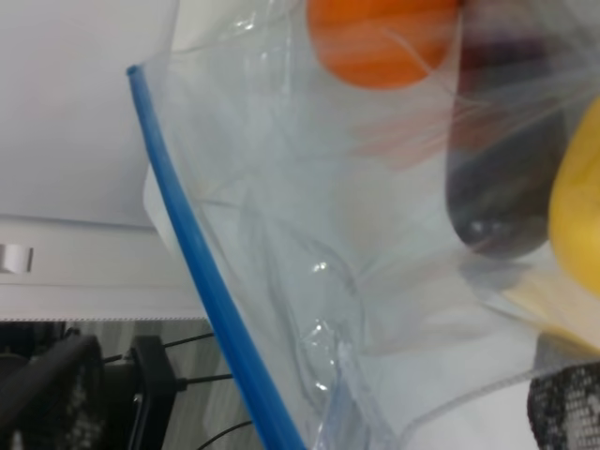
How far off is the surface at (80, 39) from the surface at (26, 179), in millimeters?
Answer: The distance is about 281 millimeters.
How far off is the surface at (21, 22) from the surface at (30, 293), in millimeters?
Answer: The distance is about 1000 millimeters.
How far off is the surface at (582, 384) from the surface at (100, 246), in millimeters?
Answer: The distance is about 1418 millimeters.
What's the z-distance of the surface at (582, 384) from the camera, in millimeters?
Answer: Around 108 millimeters.
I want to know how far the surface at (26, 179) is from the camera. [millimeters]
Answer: The surface at (26, 179) sits about 907 millimeters away.
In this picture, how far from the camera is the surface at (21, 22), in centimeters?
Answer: The depth is 69.6 centimeters.
